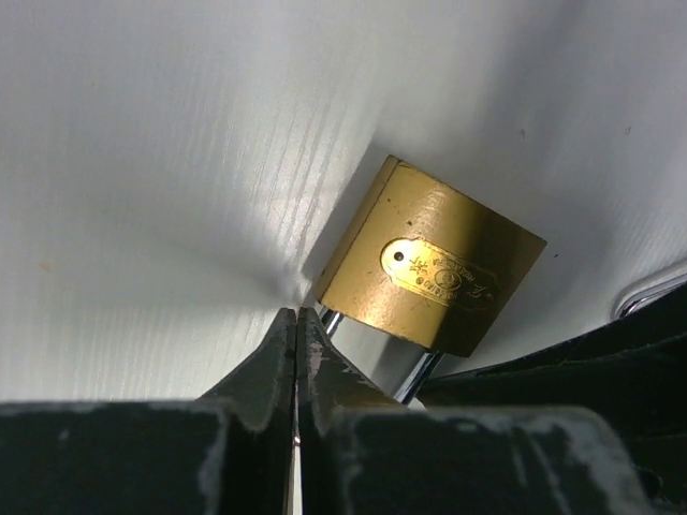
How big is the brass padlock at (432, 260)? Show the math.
True span ≈ 4.9 cm
Edge pixels: (391, 334), (468, 198)
Span in pixels = √((468 - 391)² + (334 - 198)²) = 156 px
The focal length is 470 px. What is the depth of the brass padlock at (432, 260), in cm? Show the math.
Depth = focal length · true span / span in pixels = 470 · 4.9 / 156 = 14.8 cm
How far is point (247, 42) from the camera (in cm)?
12.2
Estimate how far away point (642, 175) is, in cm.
17.2
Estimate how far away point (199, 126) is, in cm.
12.7
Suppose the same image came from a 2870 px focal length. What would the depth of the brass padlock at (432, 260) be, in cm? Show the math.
Depth = focal length · true span / span in pixels = 2870 · 4.9 / 156 = 90.1 cm
